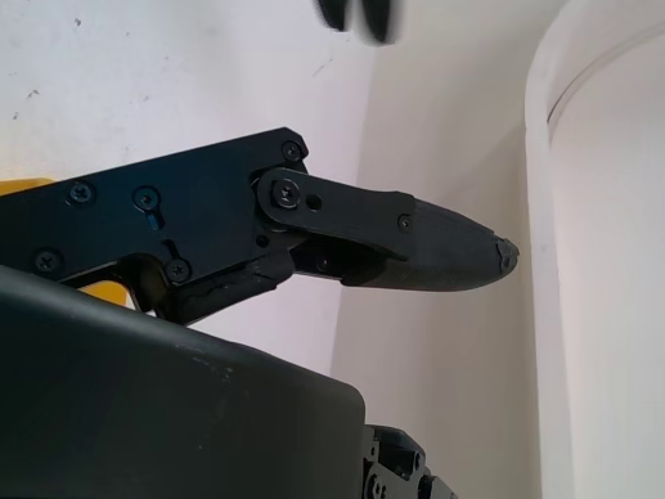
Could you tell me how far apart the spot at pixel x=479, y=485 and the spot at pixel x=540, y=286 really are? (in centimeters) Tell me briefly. Straight-line distance, the spot at pixel x=479, y=485 to the spot at pixel x=540, y=286: 26.9 centimeters.
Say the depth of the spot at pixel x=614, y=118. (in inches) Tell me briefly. The camera is separated from the spot at pixel x=614, y=118 by 33.2 inches.
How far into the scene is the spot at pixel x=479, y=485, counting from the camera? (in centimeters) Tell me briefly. From the viewpoint of this photo, the spot at pixel x=479, y=485 is 63.8 centimeters away.
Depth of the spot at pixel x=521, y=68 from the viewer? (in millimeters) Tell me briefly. The spot at pixel x=521, y=68 is at a depth of 907 millimeters.
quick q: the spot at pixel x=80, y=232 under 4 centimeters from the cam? no
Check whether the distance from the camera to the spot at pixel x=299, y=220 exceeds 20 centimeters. no
